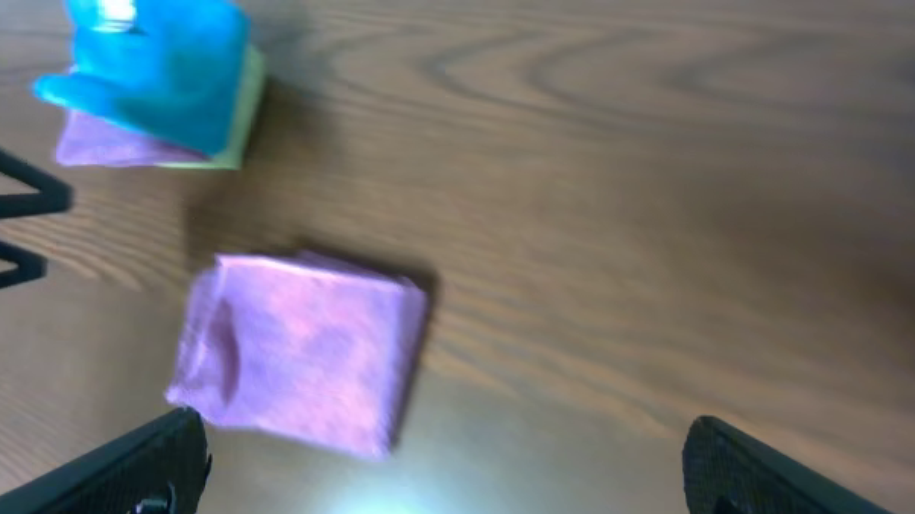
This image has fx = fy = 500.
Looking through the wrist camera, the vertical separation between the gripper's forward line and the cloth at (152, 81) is 0.046 m up.
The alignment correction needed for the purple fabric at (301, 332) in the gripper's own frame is 0.094 m left and 0.103 m down.
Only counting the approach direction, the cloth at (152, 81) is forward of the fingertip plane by 0.366 m.
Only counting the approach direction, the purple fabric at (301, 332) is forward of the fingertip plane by 0.211 m.
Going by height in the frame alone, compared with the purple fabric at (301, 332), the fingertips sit lower.
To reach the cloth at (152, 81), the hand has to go left.
